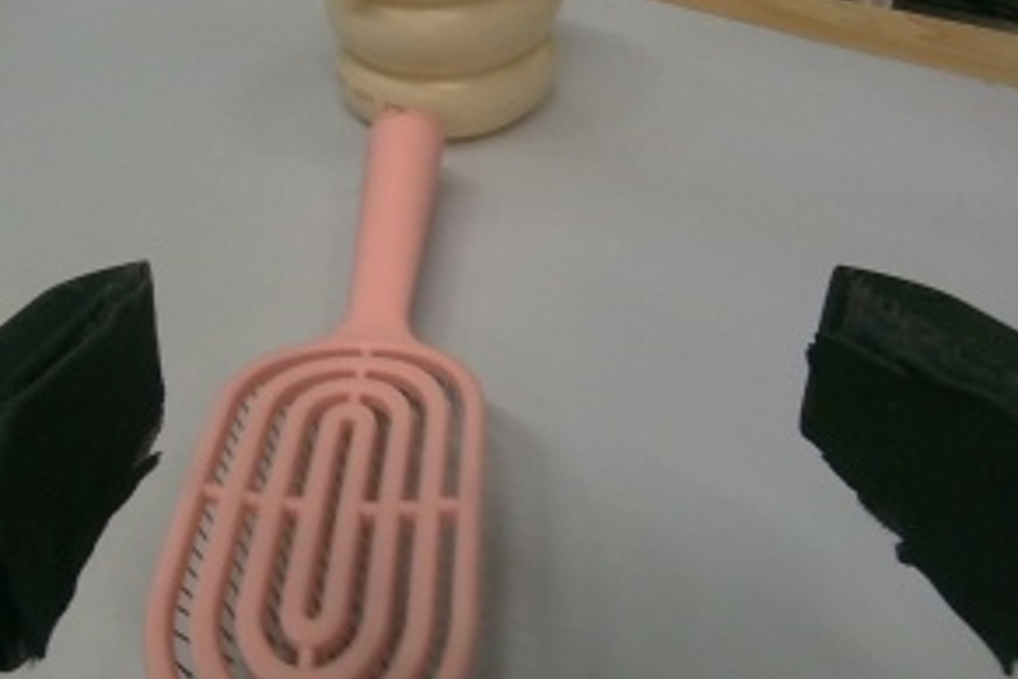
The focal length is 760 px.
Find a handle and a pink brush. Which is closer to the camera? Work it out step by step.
Handle: at (407, 131), depth ≈ 28.6 cm
Pink brush: at (316, 586), depth ≈ 17.0 cm
Depths: 17.0 < 28.6
Closer to the camera: pink brush
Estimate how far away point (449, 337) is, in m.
0.26
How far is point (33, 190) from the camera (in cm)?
33.7
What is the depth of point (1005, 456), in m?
0.06
